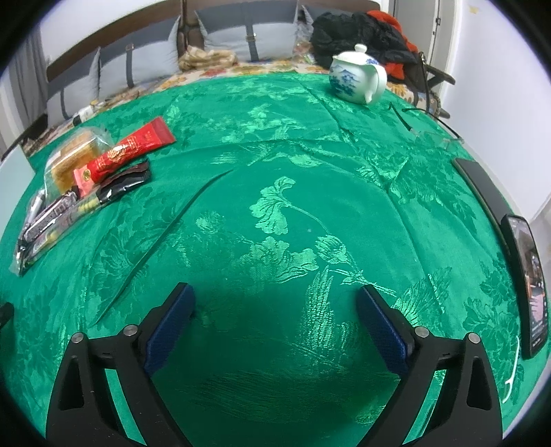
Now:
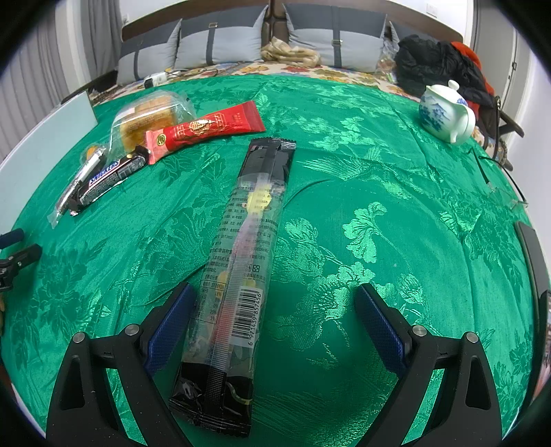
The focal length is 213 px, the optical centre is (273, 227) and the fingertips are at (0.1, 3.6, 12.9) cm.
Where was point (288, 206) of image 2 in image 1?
[196, 203]
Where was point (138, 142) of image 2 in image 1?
[70, 182]
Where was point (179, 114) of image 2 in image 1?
[100, 146]
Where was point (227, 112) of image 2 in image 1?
[138, 133]
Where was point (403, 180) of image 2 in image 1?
[310, 149]
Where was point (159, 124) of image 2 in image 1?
[83, 161]
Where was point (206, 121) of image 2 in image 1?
[120, 147]
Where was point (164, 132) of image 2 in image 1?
[88, 168]
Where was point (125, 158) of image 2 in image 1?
[60, 198]
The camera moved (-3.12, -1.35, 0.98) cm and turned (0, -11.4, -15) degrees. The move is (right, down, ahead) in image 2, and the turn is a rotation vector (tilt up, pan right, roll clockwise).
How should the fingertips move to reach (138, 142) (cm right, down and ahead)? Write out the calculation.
Same point in image 1: (70, 182)
Lens distortion: too large to triangulate
Depth by eye ≈ 20.0 cm
Right of the camera ≈ -15.9 cm
Down from the camera ≈ -10.1 cm
From the fingertips = (right, down, depth) - fingertips = (-15.9, -10.1, 20.0) - (0.1, 3.6, 12.9) = (-16.0, -13.7, 7.1) cm
Between the fingers? no
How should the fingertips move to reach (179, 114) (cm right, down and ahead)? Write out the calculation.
Same point in image 1: (100, 146)
Lens distortion: too large to triangulate
Depth by eye ≈ 20.2 cm
Right of the camera ≈ -10.7 cm
Down from the camera ≈ -13.0 cm
From the fingertips = (right, down, depth) - fingertips = (-10.7, -13.0, 20.2) - (0.1, 3.6, 12.9) = (-10.8, -16.6, 7.3) cm
Between the fingers? no
